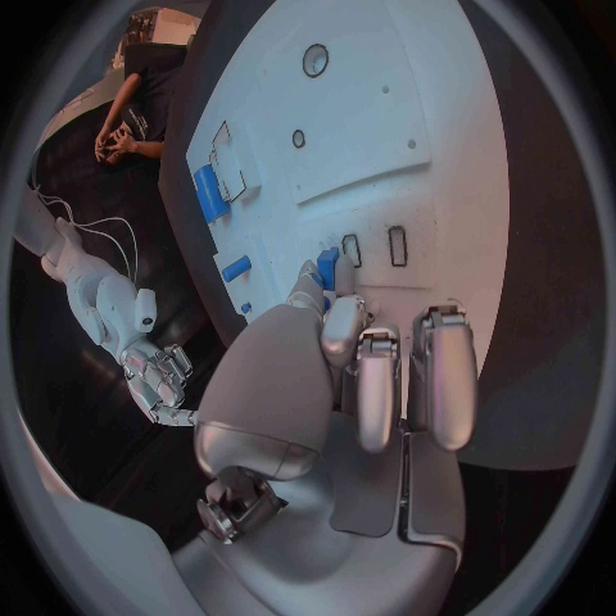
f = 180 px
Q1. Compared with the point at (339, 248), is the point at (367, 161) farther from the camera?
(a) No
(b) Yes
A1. (a)

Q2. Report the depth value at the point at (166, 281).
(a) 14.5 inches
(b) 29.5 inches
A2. (b)

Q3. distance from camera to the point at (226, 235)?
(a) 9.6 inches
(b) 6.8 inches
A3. (a)

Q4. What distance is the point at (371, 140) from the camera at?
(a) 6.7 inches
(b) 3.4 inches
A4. (b)

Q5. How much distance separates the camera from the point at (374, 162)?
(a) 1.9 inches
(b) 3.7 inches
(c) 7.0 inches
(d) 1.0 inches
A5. (b)

